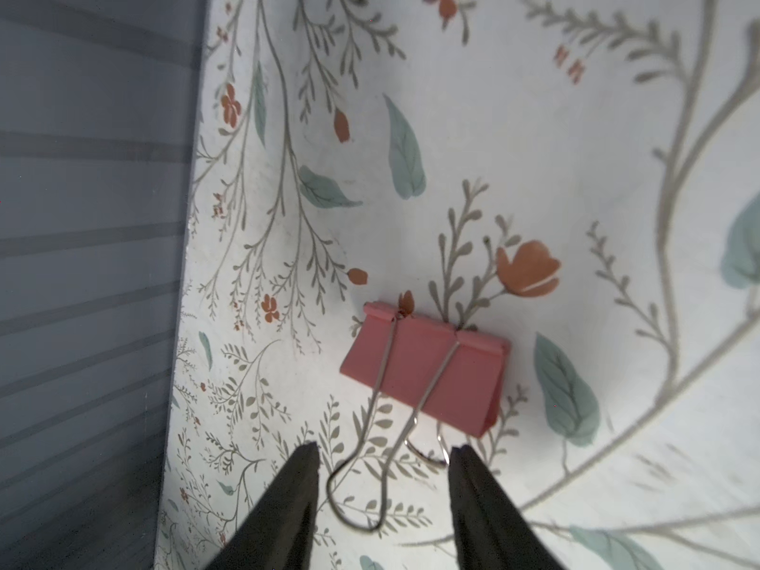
Going by the picture from the wrist, should the gripper shift up or shift down to point at the pink clip @ <462, 402>? -> up
can u tell if the pink clip @ <462, 402> is left or right of gripper -> right
How far ahead of the fingertips is the pink clip @ <462, 402>, measured along the gripper's pointing direction in meters? Leave out the unit. -> 0.007
